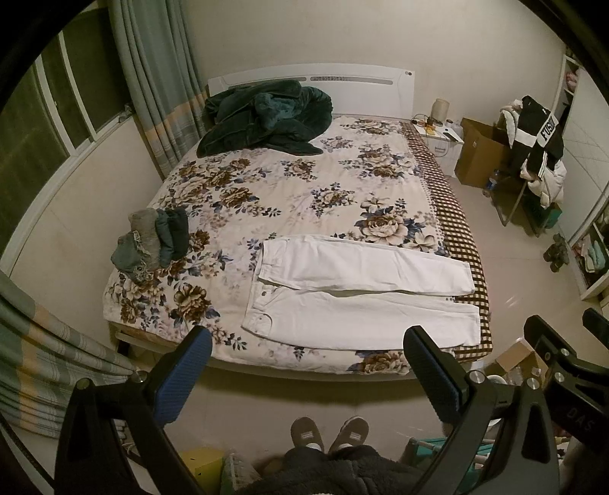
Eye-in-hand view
### I'd like to know which is nearer the camera: the surface at x=299, y=276 or the surface at x=281, y=191.
the surface at x=299, y=276

### Please tell me the depth of the surface at x=397, y=405 as seen from the camera.
about 95.1 cm

### Quick one: the surface at x=352, y=83 or the surface at x=138, y=114, which is farther out from the camera?
the surface at x=352, y=83

### What's the length of the vector from the surface at x=281, y=191 to the surface at x=397, y=405?
about 124.6 cm

### Estimate how far from the lens the surface at x=122, y=211 is.
about 118.7 cm

